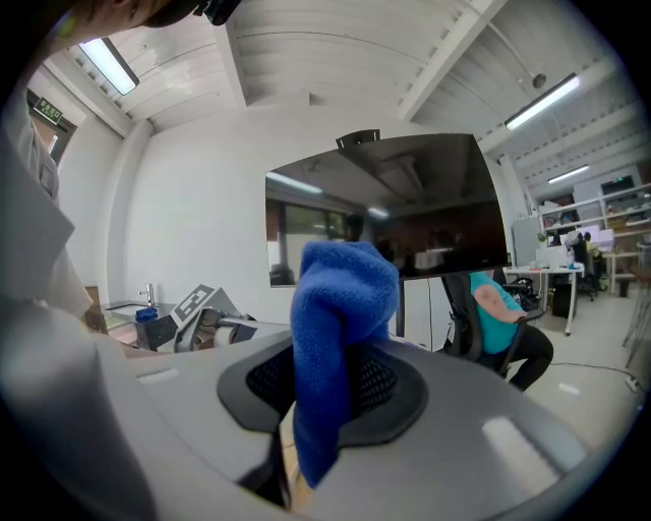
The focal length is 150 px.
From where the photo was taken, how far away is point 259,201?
3.663 ft

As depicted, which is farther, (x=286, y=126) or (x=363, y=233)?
(x=286, y=126)

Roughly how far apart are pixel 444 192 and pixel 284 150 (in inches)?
50.19

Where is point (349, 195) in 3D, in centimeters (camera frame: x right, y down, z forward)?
(10.9, -28.2, 69.1)

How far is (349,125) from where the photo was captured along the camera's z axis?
50.37 inches

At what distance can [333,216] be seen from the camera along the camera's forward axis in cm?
71.3

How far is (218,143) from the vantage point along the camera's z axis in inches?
43.14

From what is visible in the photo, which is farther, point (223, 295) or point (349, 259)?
point (223, 295)

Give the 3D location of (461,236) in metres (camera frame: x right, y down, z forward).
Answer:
(0.591, -0.083, 0.541)

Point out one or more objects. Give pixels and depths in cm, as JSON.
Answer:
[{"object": "cloth", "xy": [342, 315], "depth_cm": 7.4}]

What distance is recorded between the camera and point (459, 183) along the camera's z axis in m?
0.54

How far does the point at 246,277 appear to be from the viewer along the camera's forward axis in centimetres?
105.0

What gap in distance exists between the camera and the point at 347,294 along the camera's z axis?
0.233 ft

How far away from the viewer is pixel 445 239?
566 millimetres

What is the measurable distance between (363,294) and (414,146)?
872 millimetres

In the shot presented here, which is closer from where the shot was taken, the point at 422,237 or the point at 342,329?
the point at 342,329

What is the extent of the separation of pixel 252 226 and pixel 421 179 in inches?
44.16

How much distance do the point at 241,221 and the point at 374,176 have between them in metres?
0.99
